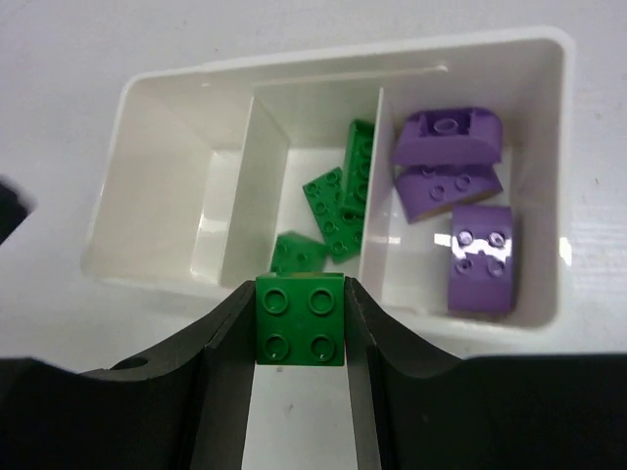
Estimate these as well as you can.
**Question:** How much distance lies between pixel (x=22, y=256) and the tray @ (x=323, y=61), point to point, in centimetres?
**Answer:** Somewhere around 38.1 centimetres.

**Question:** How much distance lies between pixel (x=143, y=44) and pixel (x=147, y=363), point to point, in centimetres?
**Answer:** Somewhere around 43.0 centimetres.

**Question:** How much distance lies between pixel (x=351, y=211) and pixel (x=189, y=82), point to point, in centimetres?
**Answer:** Somewhere around 13.6 centimetres.

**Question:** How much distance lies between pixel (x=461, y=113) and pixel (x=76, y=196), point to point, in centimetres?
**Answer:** Somewhere around 36.8 centimetres.

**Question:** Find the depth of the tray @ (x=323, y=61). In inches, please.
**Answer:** I'd estimate 8.3 inches.

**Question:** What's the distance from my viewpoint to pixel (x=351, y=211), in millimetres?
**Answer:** I'd estimate 260 millimetres.

